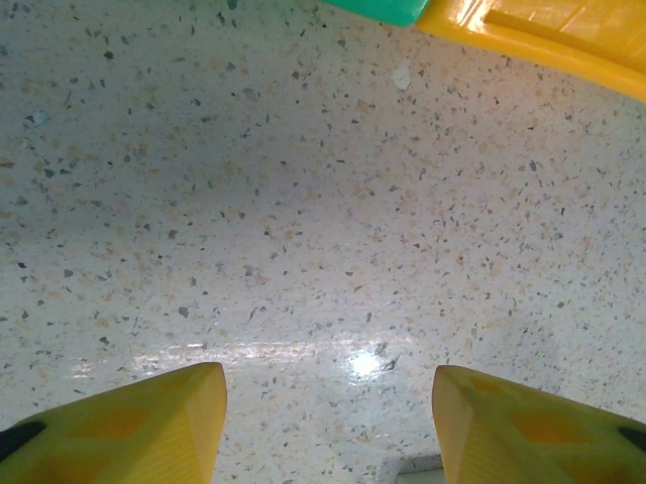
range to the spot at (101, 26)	11 centimeters
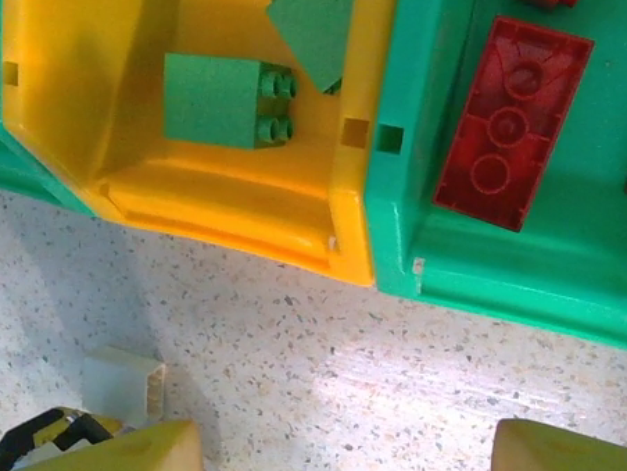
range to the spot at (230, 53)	23 centimeters
